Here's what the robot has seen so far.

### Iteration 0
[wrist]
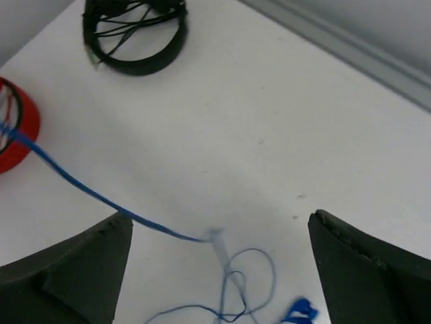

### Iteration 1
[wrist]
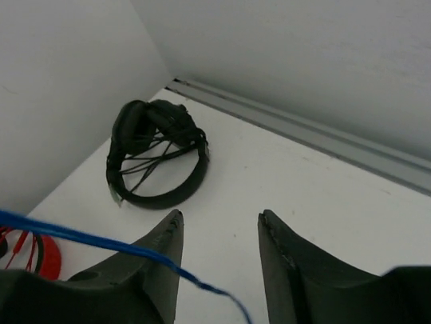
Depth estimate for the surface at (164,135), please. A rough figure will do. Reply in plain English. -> Depth: 19 inches.
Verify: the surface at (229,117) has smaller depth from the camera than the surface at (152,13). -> yes
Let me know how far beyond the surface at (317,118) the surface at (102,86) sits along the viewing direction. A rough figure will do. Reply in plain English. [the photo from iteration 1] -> 8 inches farther.
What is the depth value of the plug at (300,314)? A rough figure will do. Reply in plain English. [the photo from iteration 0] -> Approximately 13 inches.
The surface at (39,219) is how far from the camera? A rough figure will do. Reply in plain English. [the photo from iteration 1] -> I'd estimate 22 inches.
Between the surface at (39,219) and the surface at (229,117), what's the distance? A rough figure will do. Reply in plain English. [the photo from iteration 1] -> It comes to 15 inches.
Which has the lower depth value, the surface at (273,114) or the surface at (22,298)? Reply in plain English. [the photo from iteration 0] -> The surface at (22,298), I think.
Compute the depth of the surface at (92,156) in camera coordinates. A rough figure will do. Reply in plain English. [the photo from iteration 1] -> Its depth is about 24 inches.
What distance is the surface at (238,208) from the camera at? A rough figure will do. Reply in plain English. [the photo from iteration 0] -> The depth is 15 inches.
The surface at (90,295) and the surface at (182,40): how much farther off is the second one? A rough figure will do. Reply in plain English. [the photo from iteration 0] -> By about 15 inches.
